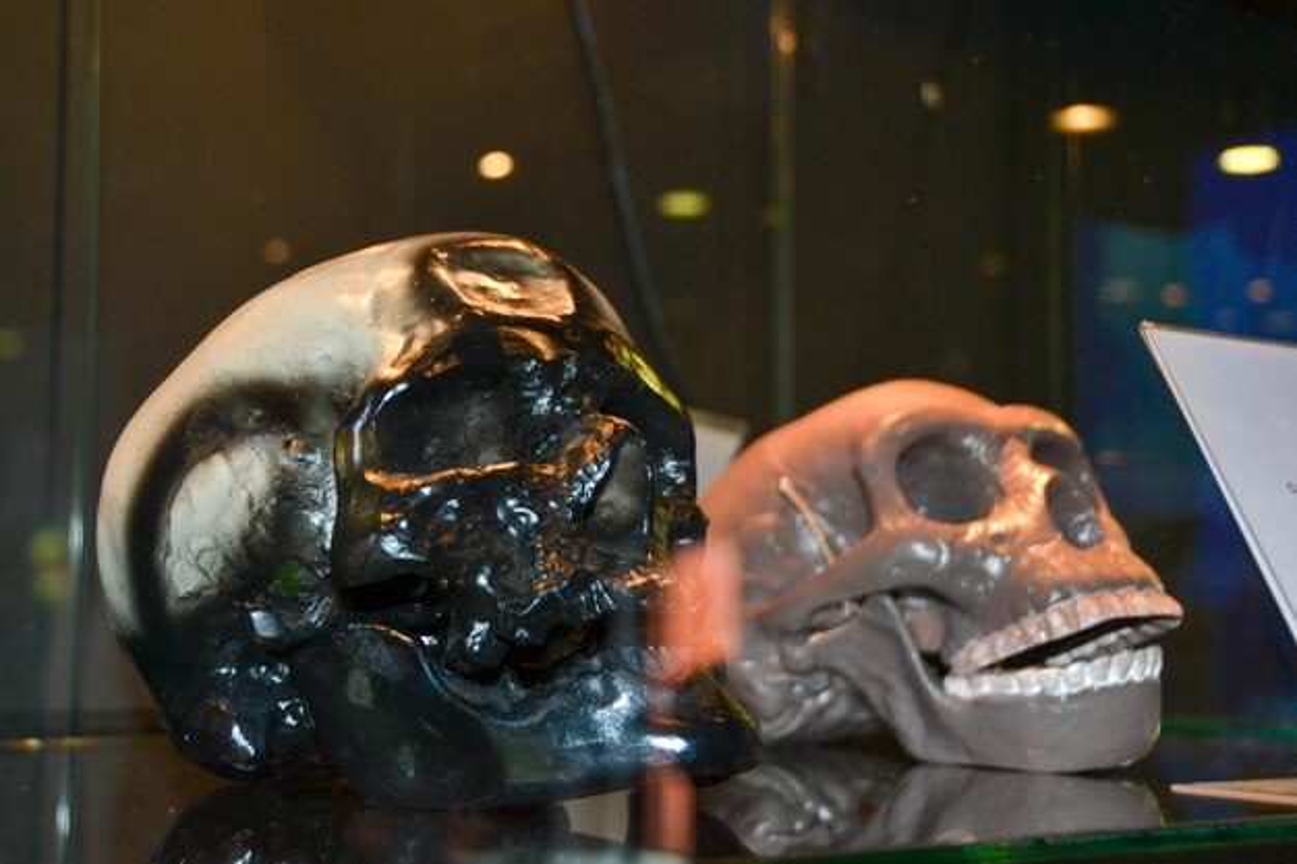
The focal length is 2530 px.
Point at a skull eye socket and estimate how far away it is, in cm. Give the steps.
Location: (467, 423)
Edge pixels: (373, 427), (570, 419)
Size in the image = sqrt((570 - 373)^2 + (427 - 419)^2) = 197 px
Real size ≈ 5.8 cm
Distance from the camera = focal length * real size / size in the image = 2530 * 5.8 / 197 = 74.5 cm
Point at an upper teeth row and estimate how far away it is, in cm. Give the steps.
Location: (1070, 626)
Edge pixels: (952, 657), (1173, 599)
Size in the image = sqrt((1173 - 952)^2 + (657 - 599)^2) = 228 px
Real size ≈ 7.8 cm
Distance from the camera = focal length * real size / size in the image = 2530 * 7.8 / 228 = 86.6 cm
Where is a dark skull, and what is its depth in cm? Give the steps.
Location: (417, 533)
Edge pixels: (125, 434), (746, 720)
Size in the image = sqrt((746 - 125)^2 + (720 - 434)^2) = 684 px
Real size ≈ 20.4 cm
Distance from the camera = focal length * real size / size in the image = 2530 * 20.4 / 684 = 75.5 cm
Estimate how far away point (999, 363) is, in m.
1.12
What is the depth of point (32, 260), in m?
0.94
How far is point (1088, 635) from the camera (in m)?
0.89
